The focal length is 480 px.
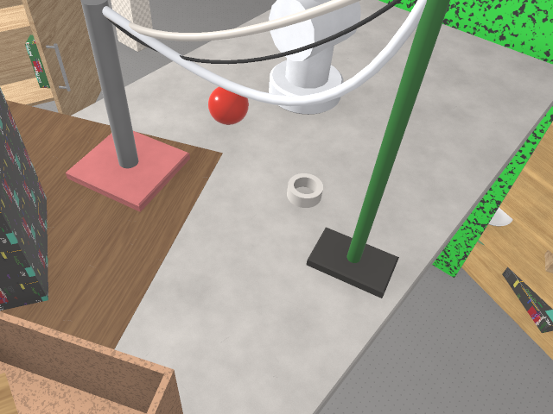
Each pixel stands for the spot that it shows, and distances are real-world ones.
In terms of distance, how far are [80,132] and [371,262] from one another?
0.474m

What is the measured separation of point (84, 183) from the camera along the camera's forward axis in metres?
0.641

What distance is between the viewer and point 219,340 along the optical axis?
0.515m

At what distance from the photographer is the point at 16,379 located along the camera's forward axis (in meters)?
0.465

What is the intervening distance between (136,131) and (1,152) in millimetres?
293

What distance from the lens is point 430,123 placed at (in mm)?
796

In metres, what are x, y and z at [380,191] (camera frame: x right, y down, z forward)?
(0.103, -0.016, 0.487)

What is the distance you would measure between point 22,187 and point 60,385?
0.698ft

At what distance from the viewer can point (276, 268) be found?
58.3 cm

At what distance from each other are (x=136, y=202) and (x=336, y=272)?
0.270 meters

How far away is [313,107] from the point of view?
0.777 m

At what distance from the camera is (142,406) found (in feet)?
1.452

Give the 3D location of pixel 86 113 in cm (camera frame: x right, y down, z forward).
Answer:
(-30.5, -15.1, 75.7)

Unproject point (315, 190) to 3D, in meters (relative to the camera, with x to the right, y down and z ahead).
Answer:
(0.054, -0.023, 0.667)

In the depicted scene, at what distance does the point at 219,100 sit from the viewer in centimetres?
71.8

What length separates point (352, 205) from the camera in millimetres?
662
